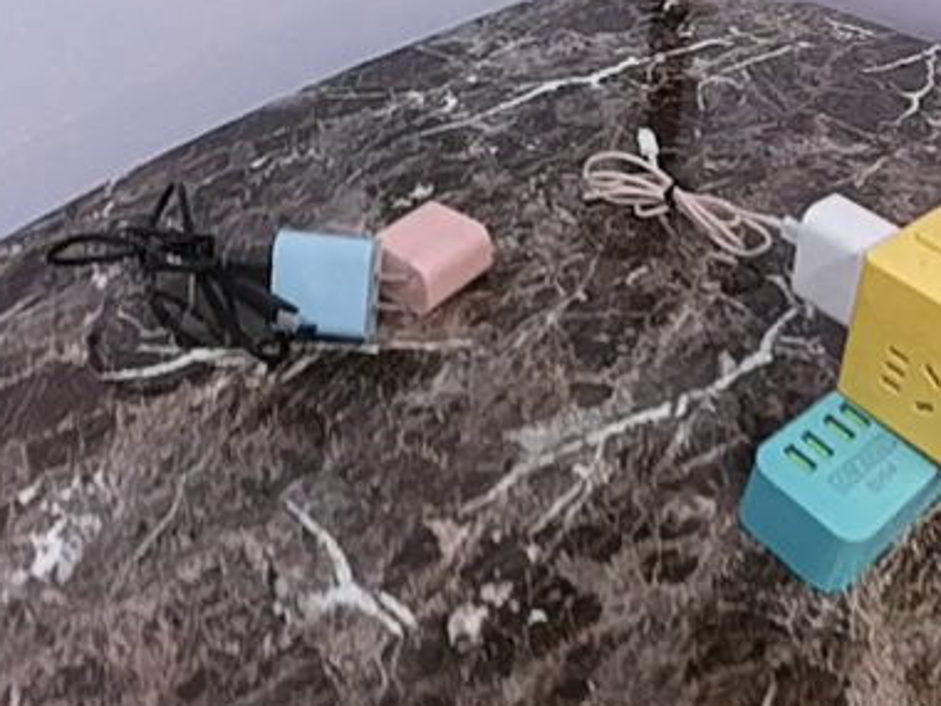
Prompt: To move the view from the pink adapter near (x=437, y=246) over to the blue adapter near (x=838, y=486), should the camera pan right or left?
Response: Right

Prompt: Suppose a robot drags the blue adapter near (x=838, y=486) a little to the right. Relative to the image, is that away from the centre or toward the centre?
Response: Away from the centre

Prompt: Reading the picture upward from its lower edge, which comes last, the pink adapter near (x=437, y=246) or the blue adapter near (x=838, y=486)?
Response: The pink adapter

